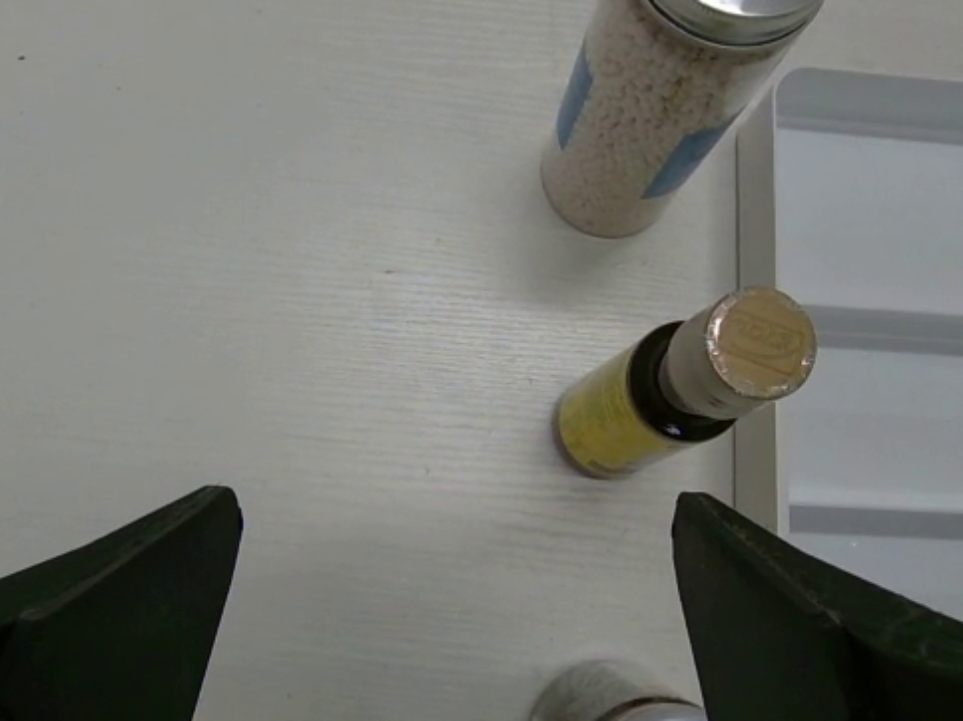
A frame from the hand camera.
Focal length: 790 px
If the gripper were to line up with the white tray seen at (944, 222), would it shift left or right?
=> right
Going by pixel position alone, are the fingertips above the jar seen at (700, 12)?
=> no
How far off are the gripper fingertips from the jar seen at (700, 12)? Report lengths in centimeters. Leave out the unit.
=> 14.7
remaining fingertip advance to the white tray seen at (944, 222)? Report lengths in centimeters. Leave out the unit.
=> 21.5
